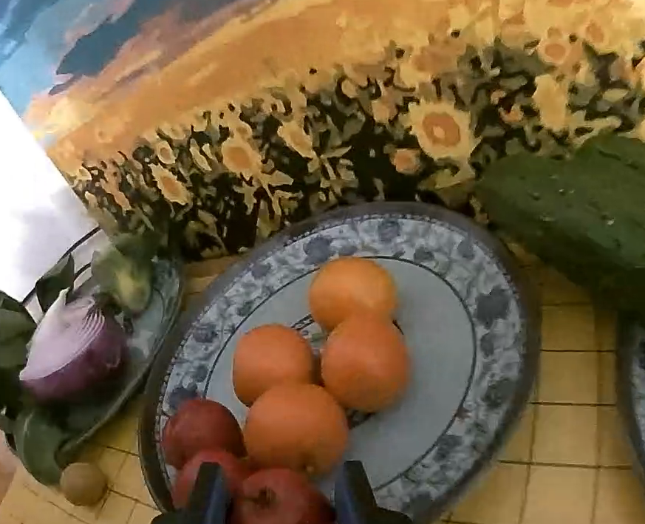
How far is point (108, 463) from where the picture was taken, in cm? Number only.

20.7

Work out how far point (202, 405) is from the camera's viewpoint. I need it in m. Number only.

0.161

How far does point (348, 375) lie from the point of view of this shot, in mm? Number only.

146

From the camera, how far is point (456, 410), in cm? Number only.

14.6

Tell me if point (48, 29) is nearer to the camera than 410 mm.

yes

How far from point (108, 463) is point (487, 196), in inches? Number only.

8.9

